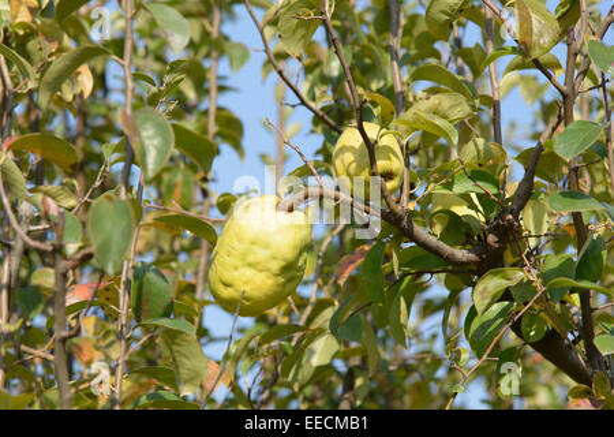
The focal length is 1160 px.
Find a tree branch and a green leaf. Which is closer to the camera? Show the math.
Tree branch: pixel (532, 168), depth ≈ 121.4 cm
Green leaf: pixel (111, 231), depth ≈ 93.3 cm
Compare the depths: 93.3 < 121.4
Answer: green leaf
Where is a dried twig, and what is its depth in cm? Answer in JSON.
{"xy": [296, 150], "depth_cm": 115.2}
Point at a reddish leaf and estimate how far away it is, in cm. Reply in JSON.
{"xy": [88, 292], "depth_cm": 139.2}
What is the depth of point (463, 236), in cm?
130.5
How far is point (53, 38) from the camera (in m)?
1.502
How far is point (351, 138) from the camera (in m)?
1.253
